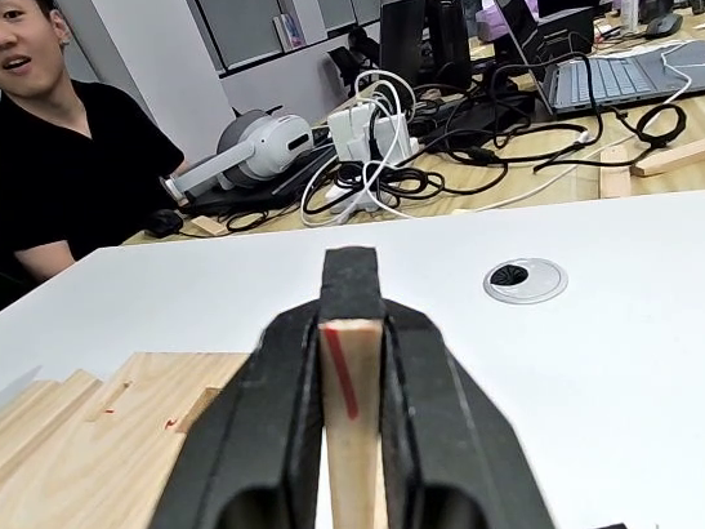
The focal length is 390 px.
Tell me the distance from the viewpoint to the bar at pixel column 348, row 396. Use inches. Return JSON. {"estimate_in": 3.2}
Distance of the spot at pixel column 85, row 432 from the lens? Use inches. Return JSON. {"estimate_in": 10.1}
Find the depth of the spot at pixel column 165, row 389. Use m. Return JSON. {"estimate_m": 0.271}
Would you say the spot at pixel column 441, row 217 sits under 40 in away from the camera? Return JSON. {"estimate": true}
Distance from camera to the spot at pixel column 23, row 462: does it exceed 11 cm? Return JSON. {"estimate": true}
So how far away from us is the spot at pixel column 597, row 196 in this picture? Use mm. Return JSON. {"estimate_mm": 383}
